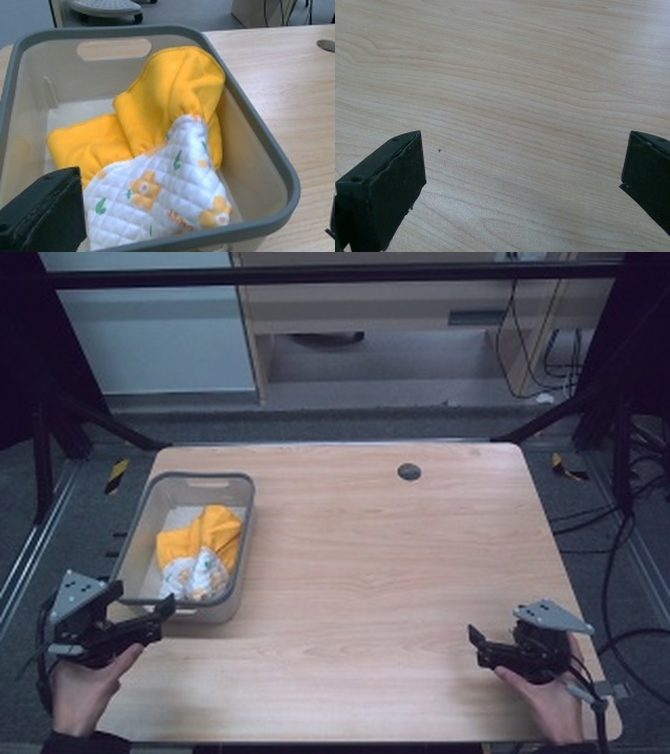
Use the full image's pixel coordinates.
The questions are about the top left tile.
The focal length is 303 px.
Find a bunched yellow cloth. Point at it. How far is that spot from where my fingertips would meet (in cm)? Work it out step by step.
Where the fingertips would meet: pixel (202, 184), depth ~ 11.4 cm
Bunched yellow cloth: pixel (160, 116), depth ~ 25.3 cm
Ahead = object depth - fingertip depth = 25.3 - 11.4 = 13.9 cm
Right of the fingertips ~ -2.3 cm
Down from the fingertips ~ -4.8 cm
Total distance = sqrt(ahead**2 + right**2 + down**2) = sqrt(13.9**2 + (-2.3)**2 + (-4.8)**2) = 14.9 cm
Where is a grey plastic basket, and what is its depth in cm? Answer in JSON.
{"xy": [271, 167], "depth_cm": 22.2}
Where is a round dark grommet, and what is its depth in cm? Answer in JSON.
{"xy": [330, 45], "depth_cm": 53.9}
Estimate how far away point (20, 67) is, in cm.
28.1
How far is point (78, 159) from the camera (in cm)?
26.0
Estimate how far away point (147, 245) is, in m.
0.159
